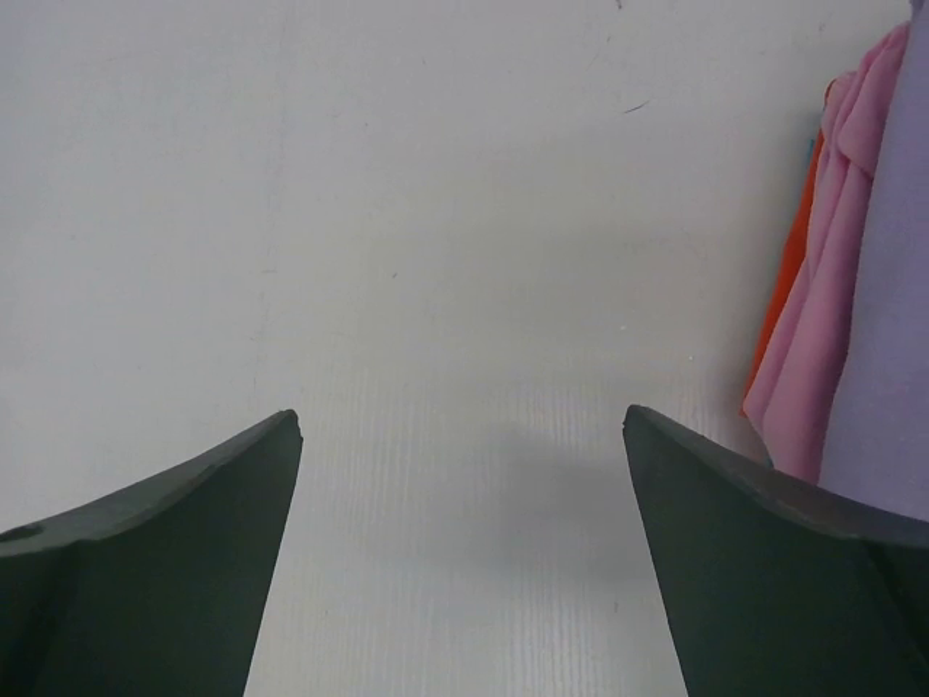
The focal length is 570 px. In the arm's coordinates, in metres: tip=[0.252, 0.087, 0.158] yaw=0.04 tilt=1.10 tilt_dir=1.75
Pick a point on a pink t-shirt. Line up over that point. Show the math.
Pink t-shirt: pixel (835, 278)
Going straight down, the gripper lands at: (544, 445)
Error right in the image ≈ 0.116 m
Error up in the image ≈ 0.053 m
Image right, in the arm's axes = (cos(yaw), sin(yaw)) = (cos(0.04), sin(0.04)) = (0.999, 0.040)
Image up, in the arm's axes = (-sin(yaw), cos(yaw)) = (-0.040, 0.999)
Move = error right × image right + error up × image up = 0.116 × (0.999, 0.040) + 0.053 × (-0.040, 0.999) = (0.114, 0.058) m
Goal = tip + move = (0.252, 0.087) + (0.114, 0.058) = (0.366, 0.145) m
Length of the move = √(0.114² + 0.058²) = 0.128 m
Lined up before moving (within 0.02 m)? 0.128 ≥ 0.02, so no
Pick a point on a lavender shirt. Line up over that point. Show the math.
Lavender shirt: pixel (893, 333)
Going straight down, the gripper lands at: (544, 445)
Error right in the image ≈ 0.122 m
Error up in the image ≈ 0.028 m
Image right, in the arm's axes = (cos(yaw), sin(yaw)) = (cos(0.04), sin(0.04)) = (0.999, 0.040)
Image up, in the arm's axes = (-sin(yaw), cos(yaw)) = (-0.040, 0.999)
Move = error right × image right + error up × image up = 0.122 × (0.999, 0.040) + 0.028 × (-0.040, 0.999) = (0.121, 0.033) m
Goal = tip + move = (0.252, 0.087) + (0.121, 0.033) = (0.373, 0.120) m
Length of the move = √(0.121² + 0.033²) = 0.125 m
Lined up before moving (within 0.02 m)? 0.125 ≥ 0.02, so no
